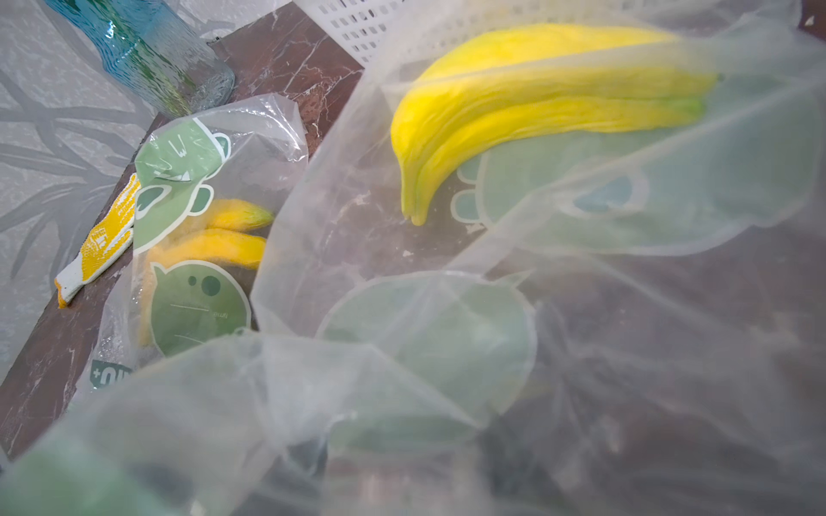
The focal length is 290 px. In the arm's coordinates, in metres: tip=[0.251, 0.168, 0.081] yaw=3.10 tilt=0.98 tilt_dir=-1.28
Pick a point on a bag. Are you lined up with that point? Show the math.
Bag: pixel (664, 345)
Where the gripper would land if it went straight down: (466, 419)
Error right in the image ≈ 0.093 m
Error up in the image ≈ 0.030 m
Image right, in the arm's axes = (cos(yaw), sin(yaw)) = (cos(3.10), sin(3.10)) = (-0.999, 0.042)
Image up, in the arm's axes = (-sin(yaw), cos(yaw)) = (-0.042, -0.999)
Move = error right * image right + error up * image up = 0.093 * (-0.999, 0.042) + 0.030 * (-0.042, -0.999) = (-0.094, -0.026) m
Target = tip + move = (0.251, 0.168) + (-0.094, -0.026) = (0.157, 0.142) m
Distance to move = sqrt((-0.094)^2 + (-0.026)^2) = 0.098 m
Lined up (within 0.02 m)? 0.098 >= 0.02, so no
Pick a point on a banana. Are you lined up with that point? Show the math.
Banana: pixel (454, 95)
Where the gripper would land if it went straight down: (466, 419)
Error right in the image ≈ 0.024 m, ignoring height (the point only appears left of the landing spot because of the viewpoint)
Error up in the image ≈ 0.150 m
Image right, in the arm's axes = (cos(yaw), sin(yaw)) = (cos(3.10), sin(3.10)) = (-0.999, 0.042)
Image up, in the arm's axes = (-sin(yaw), cos(yaw)) = (-0.042, -0.999)
Move = error right * image right + error up * image up = 0.024 * (-0.999, 0.042) + 0.150 * (-0.042, -0.999) = (-0.030, -0.149) m
Target = tip + move = (0.251, 0.168) + (-0.030, -0.149) = (0.221, 0.019) m
Distance to move = sqrt((-0.030)^2 + (-0.149)^2) = 0.152 m
Lined up (within 0.02 m)? 0.152 >= 0.02, so no
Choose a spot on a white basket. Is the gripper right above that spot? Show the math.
White basket: pixel (354, 20)
Where the gripper would land if it went straight down: (466, 419)
Error right in the image ≈ -0.051 m
Error up in the image ≈ 0.274 m
Image right, in the arm's axes = (cos(yaw), sin(yaw)) = (cos(3.10), sin(3.10)) = (-0.999, 0.042)
Image up, in the arm's axes = (-sin(yaw), cos(yaw)) = (-0.042, -0.999)
Move = error right * image right + error up * image up = -0.051 * (-0.999, 0.042) + 0.274 * (-0.042, -0.999) = (0.039, -0.276) m
Target = tip + move = (0.251, 0.168) + (0.039, -0.276) = (0.290, -0.108) m
Distance to move = sqrt(0.039^2 + (-0.276)^2) = 0.279 m
Lined up (within 0.02 m)? 0.279 >= 0.02, so no
